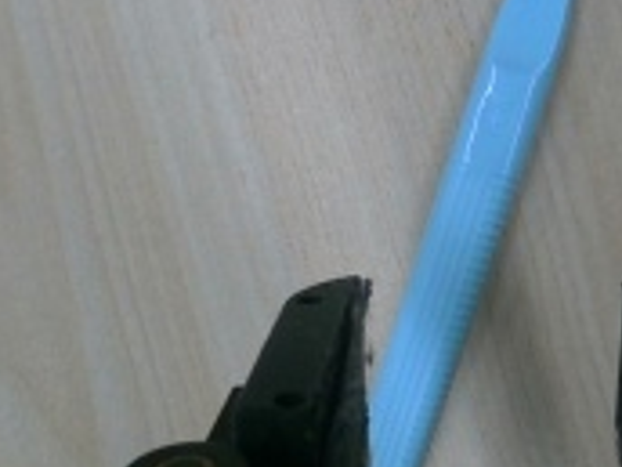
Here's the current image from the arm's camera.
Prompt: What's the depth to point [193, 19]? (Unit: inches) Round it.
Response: Somewhere near 6 inches.

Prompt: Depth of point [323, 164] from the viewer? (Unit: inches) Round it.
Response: I'd estimate 6 inches.

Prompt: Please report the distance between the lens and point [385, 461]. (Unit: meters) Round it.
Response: Depth: 0.14 meters.

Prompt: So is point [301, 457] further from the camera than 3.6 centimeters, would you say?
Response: Yep

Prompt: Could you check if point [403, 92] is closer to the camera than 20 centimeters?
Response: Yep

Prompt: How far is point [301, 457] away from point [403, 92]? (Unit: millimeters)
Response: It's about 82 millimeters.

